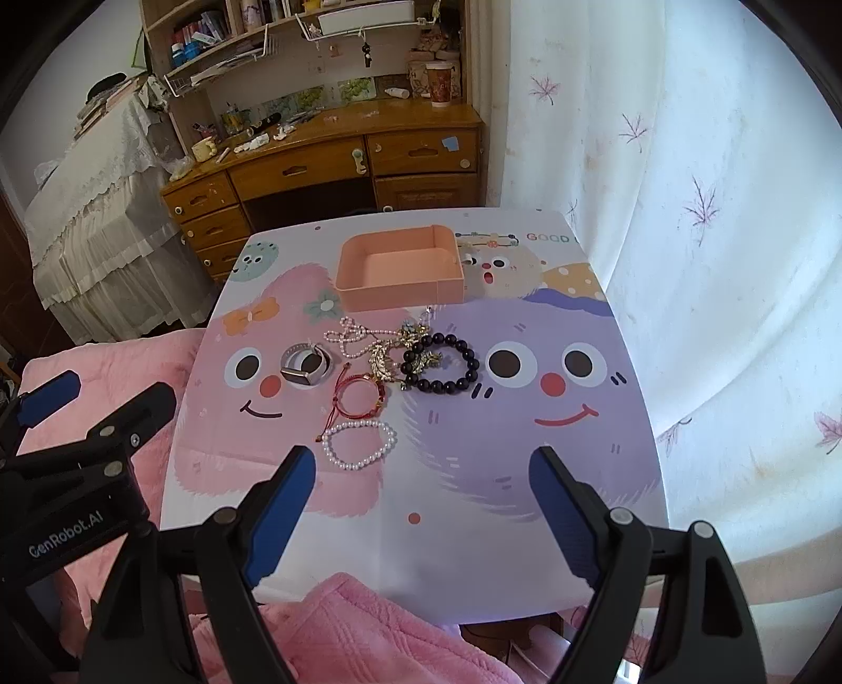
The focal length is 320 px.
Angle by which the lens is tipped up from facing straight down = 35 deg
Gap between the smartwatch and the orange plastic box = 6.3 cm
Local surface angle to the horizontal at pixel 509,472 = 0 deg
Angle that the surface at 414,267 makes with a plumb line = 89 deg
